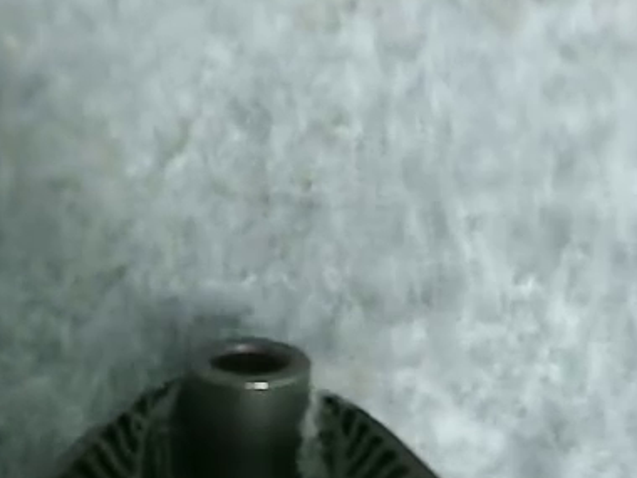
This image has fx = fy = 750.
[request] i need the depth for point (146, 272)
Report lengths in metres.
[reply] approximately 0.139 metres
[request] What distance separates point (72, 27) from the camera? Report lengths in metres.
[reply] approximately 0.156 metres
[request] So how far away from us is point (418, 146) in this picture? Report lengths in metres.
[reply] approximately 0.147 metres
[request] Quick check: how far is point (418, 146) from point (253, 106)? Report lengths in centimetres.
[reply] approximately 3.3 centimetres
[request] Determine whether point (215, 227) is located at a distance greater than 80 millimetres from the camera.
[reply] yes
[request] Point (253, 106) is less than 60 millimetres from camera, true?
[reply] no
